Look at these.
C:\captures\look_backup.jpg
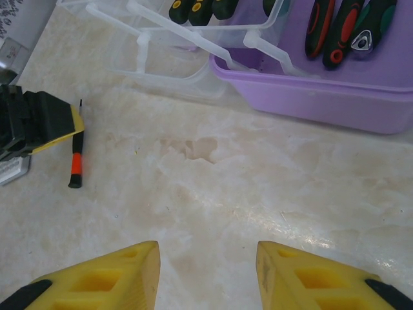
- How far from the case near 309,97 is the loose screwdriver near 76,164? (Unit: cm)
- 30.4 cm
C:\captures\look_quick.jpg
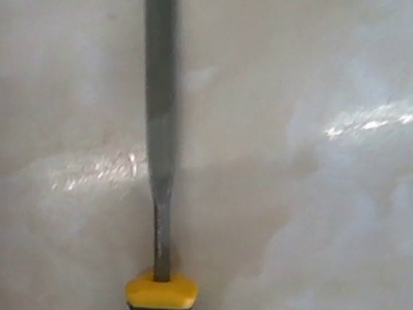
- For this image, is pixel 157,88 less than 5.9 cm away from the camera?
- no
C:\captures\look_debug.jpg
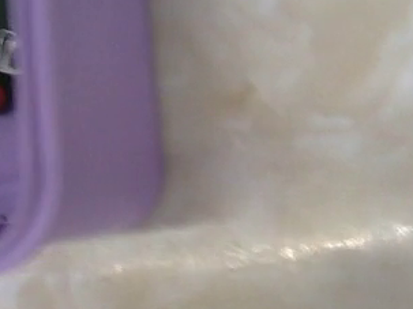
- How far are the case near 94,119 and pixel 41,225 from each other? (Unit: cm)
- 3.6 cm
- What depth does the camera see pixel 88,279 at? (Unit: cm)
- 20.7 cm
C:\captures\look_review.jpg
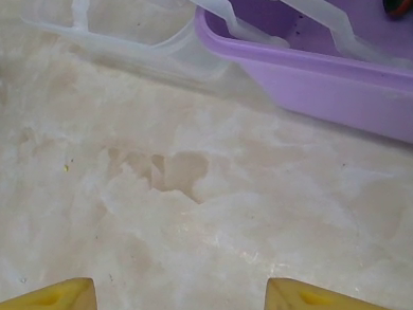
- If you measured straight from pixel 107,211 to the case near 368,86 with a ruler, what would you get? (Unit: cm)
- 17.3 cm
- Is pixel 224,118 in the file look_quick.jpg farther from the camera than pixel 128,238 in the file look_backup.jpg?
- no
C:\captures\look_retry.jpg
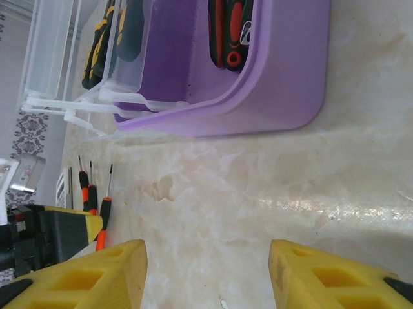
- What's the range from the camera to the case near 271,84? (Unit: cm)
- 10.7 cm
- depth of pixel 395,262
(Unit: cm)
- 11.4 cm
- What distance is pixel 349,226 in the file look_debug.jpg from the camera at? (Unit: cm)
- 16.9 cm
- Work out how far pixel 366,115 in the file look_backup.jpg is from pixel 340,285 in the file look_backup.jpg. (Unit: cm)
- 14.2 cm
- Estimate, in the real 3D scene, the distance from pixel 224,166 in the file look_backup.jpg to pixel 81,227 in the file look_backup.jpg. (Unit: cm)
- 20.2 cm
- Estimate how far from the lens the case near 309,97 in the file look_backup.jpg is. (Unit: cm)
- 17.3 cm
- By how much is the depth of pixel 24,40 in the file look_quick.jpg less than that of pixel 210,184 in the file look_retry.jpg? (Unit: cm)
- 8.8 cm
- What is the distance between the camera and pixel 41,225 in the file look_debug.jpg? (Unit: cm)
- 12.9 cm
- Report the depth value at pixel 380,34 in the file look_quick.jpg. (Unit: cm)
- 12.3 cm
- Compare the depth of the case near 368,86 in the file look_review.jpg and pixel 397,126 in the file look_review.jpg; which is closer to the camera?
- the case near 368,86 in the file look_review.jpg
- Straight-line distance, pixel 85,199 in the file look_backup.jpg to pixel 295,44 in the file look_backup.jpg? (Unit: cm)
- 30.5 cm
